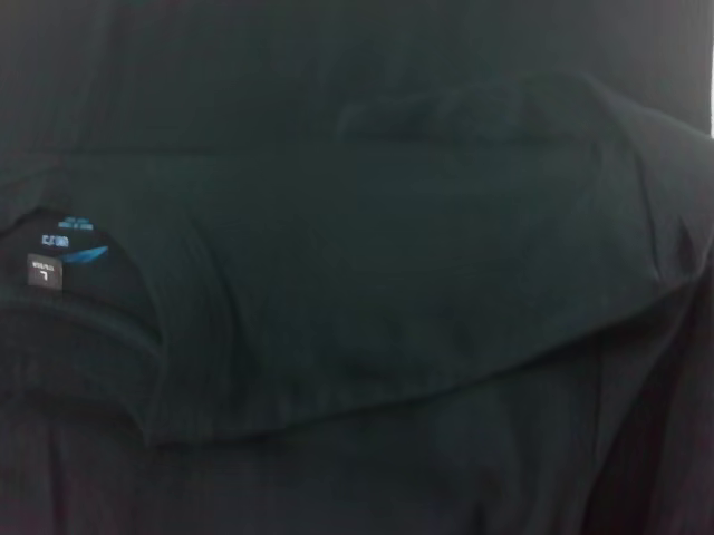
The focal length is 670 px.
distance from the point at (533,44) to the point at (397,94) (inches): 2.2
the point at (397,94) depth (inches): 10.9
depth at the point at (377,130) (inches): 10.8
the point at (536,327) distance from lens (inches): 8.7
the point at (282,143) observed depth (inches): 11.3
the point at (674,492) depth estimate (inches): 7.6
